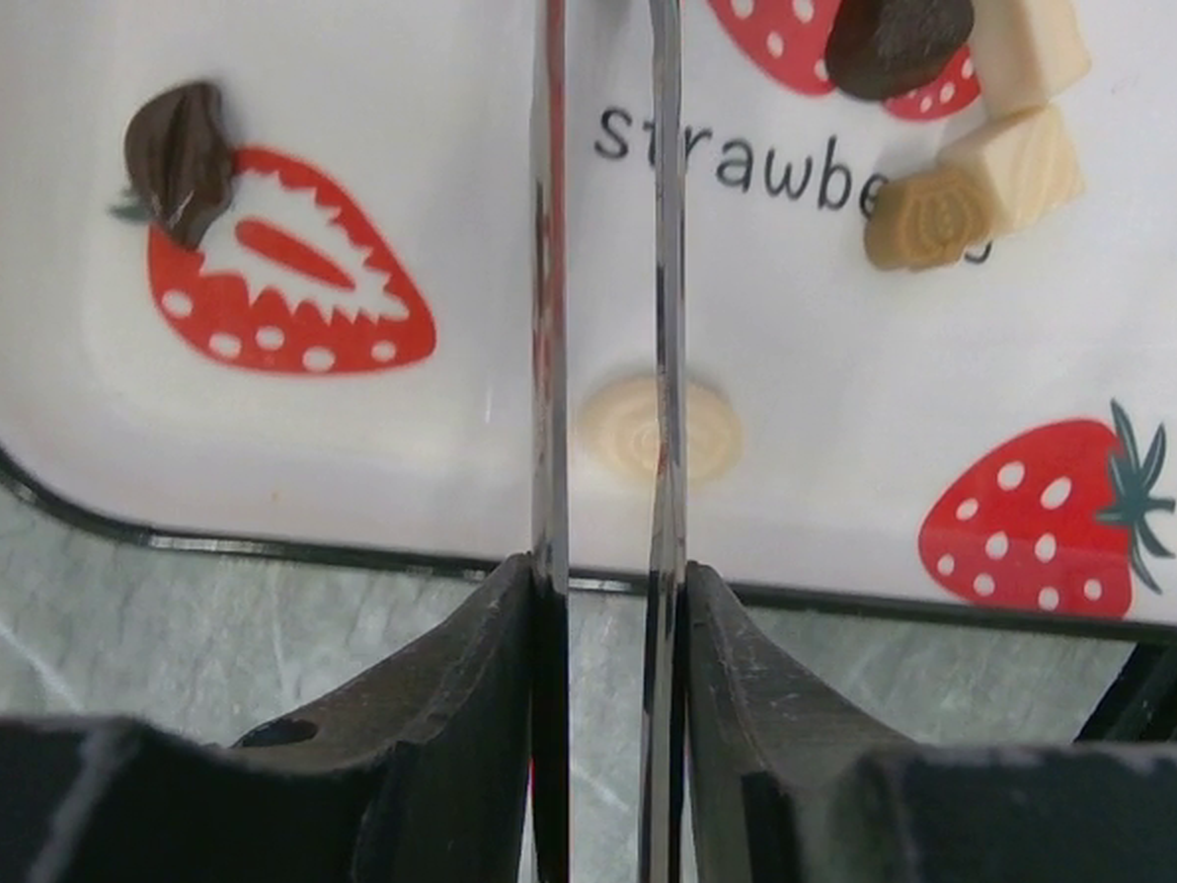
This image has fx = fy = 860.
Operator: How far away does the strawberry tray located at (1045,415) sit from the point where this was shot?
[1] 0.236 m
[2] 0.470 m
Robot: 1
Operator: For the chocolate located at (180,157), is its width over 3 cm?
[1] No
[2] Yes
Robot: 1
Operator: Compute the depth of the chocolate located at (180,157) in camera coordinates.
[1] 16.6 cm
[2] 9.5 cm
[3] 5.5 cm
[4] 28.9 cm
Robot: 1
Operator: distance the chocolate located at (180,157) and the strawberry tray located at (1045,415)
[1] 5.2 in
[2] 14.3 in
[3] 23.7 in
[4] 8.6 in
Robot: 4
